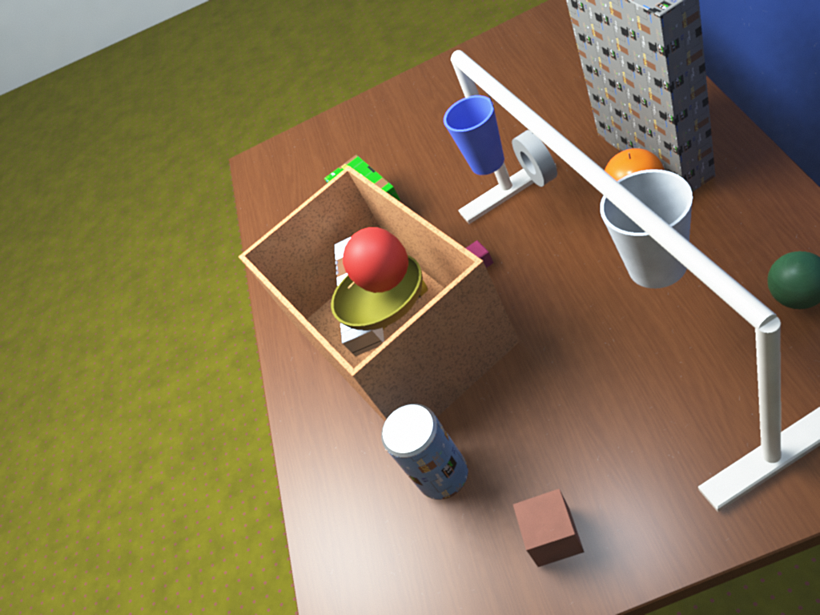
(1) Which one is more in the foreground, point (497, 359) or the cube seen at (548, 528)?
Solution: the cube seen at (548, 528)
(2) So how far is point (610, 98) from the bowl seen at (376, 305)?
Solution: approx. 441 mm
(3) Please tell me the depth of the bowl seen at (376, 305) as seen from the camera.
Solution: approx. 1004 mm
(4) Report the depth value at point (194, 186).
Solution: approx. 2664 mm
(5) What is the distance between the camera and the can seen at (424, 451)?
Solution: approx. 838 mm
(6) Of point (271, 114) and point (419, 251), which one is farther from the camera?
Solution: point (271, 114)
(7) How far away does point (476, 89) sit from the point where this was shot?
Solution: approx. 1045 mm
